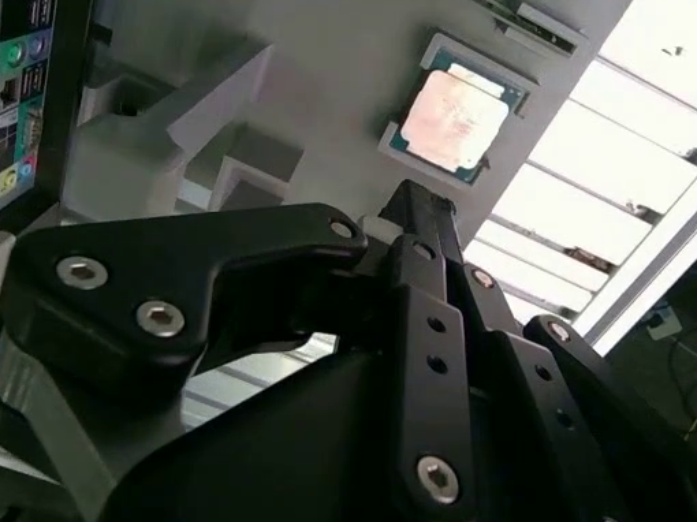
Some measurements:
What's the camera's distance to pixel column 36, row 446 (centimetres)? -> Approximately 8.0 cm.
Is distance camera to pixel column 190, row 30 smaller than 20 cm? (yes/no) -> No.
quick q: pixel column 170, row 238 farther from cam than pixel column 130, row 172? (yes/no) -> No.
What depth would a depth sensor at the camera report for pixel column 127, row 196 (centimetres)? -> Approximately 15.8 cm.
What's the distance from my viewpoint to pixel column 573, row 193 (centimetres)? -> Approximately 29.3 cm.
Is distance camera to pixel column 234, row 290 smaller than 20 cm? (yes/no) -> Yes.
